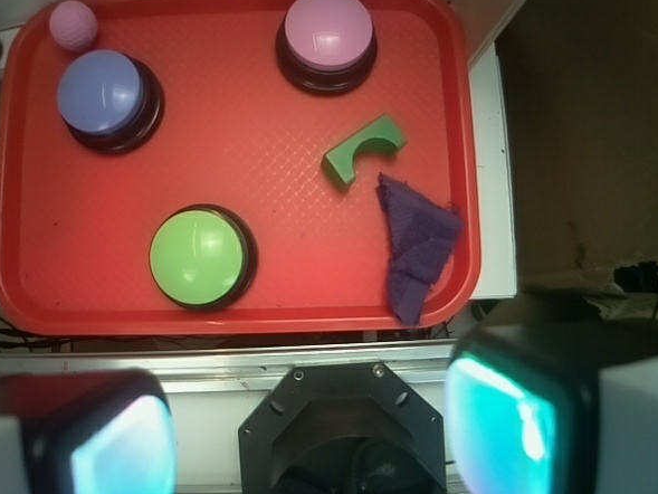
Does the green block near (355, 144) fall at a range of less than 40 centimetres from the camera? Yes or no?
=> yes
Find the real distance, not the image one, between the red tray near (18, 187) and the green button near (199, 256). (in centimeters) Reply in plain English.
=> I'd say 18.4 centimetres.
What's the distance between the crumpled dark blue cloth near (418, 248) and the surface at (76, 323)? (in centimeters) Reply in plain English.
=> They're about 27.9 centimetres apart.
